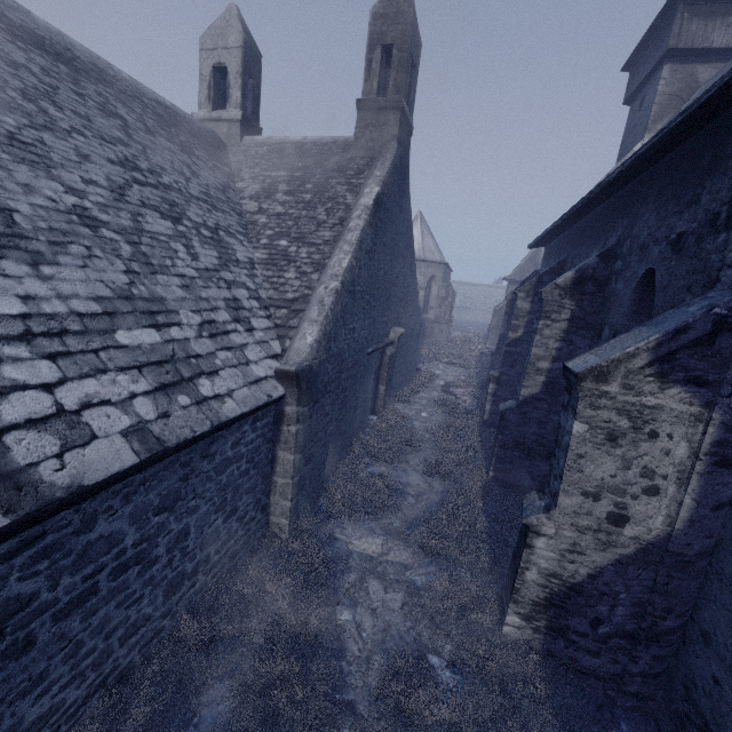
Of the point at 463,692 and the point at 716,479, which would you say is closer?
the point at 716,479

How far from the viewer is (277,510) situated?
6312 millimetres

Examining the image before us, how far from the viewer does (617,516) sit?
4.14 metres

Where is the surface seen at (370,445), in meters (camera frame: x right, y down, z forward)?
(0.12, 2.29, 10.55)

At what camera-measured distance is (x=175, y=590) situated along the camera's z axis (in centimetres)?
434

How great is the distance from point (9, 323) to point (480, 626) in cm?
626

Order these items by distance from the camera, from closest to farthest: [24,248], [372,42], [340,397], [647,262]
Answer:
1. [24,248]
2. [647,262]
3. [340,397]
4. [372,42]

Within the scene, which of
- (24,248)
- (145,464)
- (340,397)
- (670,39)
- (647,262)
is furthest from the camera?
(670,39)

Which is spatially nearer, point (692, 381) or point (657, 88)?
point (692, 381)

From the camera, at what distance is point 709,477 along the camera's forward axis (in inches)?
149

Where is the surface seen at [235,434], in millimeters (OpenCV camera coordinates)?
(-1786, 928, 4992)

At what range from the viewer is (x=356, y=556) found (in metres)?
6.34

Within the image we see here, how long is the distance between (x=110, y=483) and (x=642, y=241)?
796 centimetres

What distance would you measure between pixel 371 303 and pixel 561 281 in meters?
4.47

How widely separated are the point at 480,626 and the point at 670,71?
61.5ft

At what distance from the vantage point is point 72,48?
7805 mm

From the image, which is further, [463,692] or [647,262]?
[647,262]

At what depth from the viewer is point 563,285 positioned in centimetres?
770

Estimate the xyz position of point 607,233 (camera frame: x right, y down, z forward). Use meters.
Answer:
(5.20, -2.84, 7.86)

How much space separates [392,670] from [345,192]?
9612 mm

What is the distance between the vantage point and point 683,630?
4.10 m

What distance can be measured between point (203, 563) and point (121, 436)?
2450 millimetres

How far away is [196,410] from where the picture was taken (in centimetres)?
414
